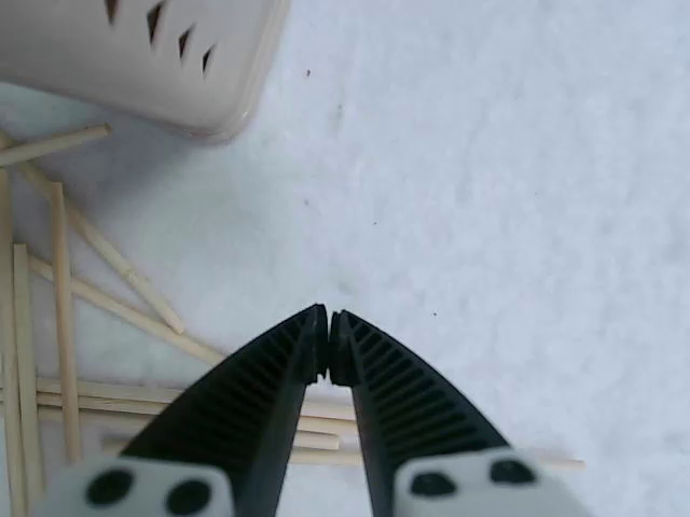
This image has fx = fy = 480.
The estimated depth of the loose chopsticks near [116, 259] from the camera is 19.0 centimeters.
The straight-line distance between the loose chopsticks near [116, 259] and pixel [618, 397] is 20.0 centimeters.
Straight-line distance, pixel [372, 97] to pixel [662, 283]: 12.5 centimeters.
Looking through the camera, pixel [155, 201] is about 18.6 centimeters away.
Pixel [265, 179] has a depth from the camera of 18.2 centimeters.
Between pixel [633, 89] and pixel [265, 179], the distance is 13.3 centimeters.
